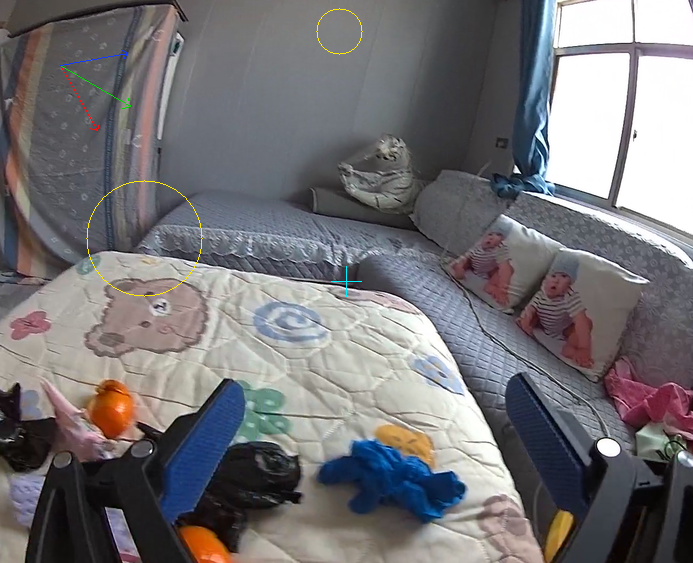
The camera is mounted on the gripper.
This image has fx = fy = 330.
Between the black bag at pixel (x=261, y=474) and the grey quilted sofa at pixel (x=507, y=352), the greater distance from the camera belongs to the grey quilted sofa.
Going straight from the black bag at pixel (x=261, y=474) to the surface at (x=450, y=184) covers 6.9 ft.
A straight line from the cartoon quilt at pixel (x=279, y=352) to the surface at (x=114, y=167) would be 5.5 ft long.
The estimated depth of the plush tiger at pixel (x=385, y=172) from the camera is 6.8 ft.
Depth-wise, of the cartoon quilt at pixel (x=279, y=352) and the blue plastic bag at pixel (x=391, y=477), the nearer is the blue plastic bag.
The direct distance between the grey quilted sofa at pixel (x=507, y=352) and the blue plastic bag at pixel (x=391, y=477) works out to 2.3 ft.
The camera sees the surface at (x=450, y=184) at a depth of 6.6 ft.
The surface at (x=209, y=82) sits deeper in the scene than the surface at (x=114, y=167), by 1.3 ft.
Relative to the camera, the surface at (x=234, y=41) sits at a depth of 5.5 ft.
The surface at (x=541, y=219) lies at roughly 4.2 ft from the camera.
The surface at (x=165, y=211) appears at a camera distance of 6.7 ft.
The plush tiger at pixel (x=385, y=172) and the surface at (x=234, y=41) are 4.7 ft apart.
